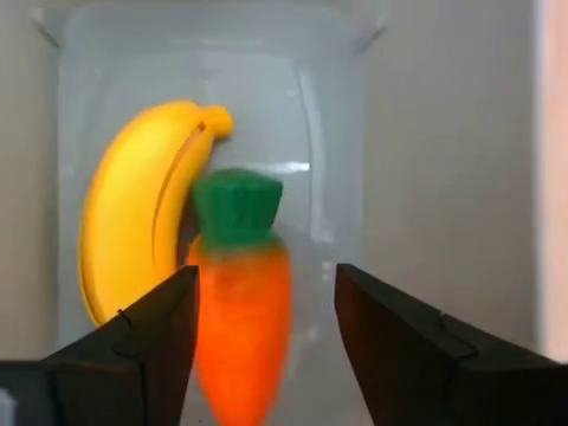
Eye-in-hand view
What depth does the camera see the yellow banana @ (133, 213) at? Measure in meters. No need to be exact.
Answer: 0.12 meters
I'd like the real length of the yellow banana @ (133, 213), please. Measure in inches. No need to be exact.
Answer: 3 inches
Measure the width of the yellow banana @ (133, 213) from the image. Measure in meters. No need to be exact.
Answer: 0.03 meters
